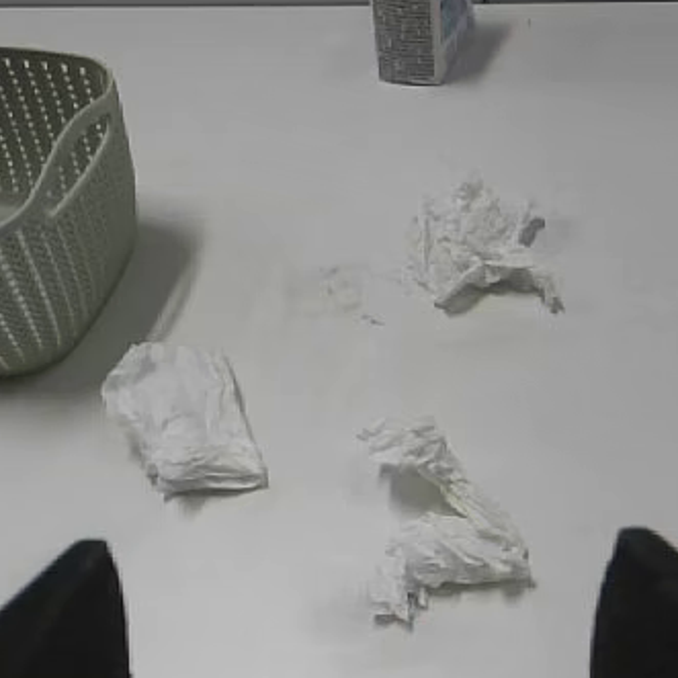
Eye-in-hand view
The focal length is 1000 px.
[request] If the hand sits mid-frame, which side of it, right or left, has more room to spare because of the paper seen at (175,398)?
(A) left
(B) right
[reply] B
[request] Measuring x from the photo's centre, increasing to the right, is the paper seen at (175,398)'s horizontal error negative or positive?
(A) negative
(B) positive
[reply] A
